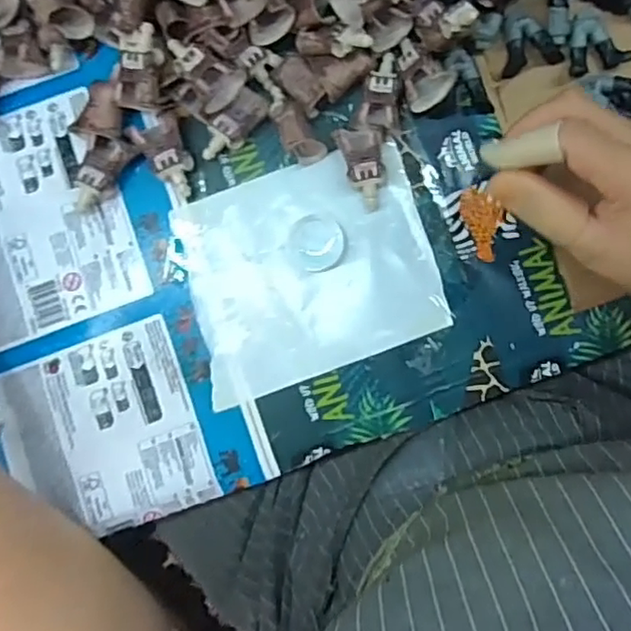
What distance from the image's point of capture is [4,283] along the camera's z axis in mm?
401

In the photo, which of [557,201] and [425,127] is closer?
[557,201]

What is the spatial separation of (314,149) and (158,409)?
17.7 cm

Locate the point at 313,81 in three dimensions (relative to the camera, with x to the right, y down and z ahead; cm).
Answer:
(-0.1, -13.7, 34.5)

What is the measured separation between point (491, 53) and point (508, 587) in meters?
0.280

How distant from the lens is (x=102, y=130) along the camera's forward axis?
365 mm

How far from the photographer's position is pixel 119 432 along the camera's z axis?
15.59 inches

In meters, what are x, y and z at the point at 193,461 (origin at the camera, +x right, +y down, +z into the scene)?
(-0.066, 0.080, 0.391)

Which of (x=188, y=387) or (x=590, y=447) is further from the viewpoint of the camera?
(x=188, y=387)

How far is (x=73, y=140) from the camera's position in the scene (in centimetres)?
38.6

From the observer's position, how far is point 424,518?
0.336 metres

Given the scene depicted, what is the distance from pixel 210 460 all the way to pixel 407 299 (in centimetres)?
14.6

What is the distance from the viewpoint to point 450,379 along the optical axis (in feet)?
1.169

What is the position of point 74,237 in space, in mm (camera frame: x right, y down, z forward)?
(-140, -50, 392)

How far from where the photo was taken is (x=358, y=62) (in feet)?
1.116

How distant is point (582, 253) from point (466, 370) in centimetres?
10.9

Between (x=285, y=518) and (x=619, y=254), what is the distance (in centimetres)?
34.0

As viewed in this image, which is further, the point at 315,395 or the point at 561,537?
the point at 315,395

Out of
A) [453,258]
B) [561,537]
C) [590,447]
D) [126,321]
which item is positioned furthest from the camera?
[126,321]

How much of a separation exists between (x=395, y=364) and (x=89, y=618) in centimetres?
19.8

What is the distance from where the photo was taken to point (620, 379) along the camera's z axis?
0.453m

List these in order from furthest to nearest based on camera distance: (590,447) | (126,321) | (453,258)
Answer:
(126,321)
(453,258)
(590,447)

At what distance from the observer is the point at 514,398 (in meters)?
0.427
